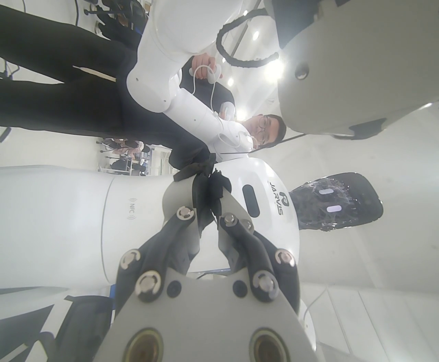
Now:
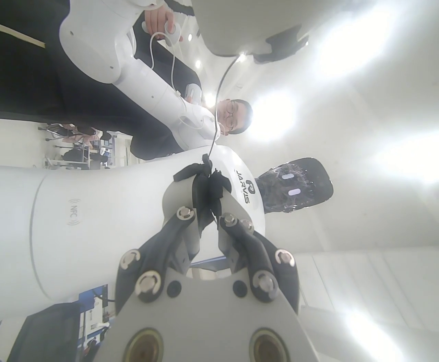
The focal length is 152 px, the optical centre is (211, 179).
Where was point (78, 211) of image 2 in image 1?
[134, 209]
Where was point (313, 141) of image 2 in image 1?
[357, 155]
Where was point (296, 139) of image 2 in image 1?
[336, 153]
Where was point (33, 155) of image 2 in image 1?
[90, 163]
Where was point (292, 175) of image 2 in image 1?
[331, 190]
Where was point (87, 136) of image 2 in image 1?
[131, 148]
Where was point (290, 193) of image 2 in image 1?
[329, 210]
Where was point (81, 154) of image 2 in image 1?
[125, 164]
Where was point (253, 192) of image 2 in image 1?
[287, 204]
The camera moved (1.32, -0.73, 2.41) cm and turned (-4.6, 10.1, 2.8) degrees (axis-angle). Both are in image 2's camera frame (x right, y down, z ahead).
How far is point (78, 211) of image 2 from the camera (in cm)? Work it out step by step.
In image 1: (134, 209)
Lens distortion: small
Without the rotation = (134, 209) rotated by (4.6, -10.1, -2.8) degrees = (100, 204)
Disparity in x = 100 - 78 = 22 px
Pixels from centre = 100 - 211 = -111 px
Depth = (focal length * move right - pixels from centre * move ahead) / disparity = (152 * 1.32 - (-111) * 2.41) / 22 = (200.64 - (-267.51)) / 22 = 468.15 / 22 = 21.3 cm
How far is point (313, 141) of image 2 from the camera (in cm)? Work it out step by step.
In image 1: (357, 155)
Lens distortion: small
Without the rotation = (357, 155) rotated by (4.6, -10.1, -2.8) degrees = (313, 141)
Disparity in x = 313 - 313 = 0 px, too small to triangulate
Depth by eye: about 384.6 cm
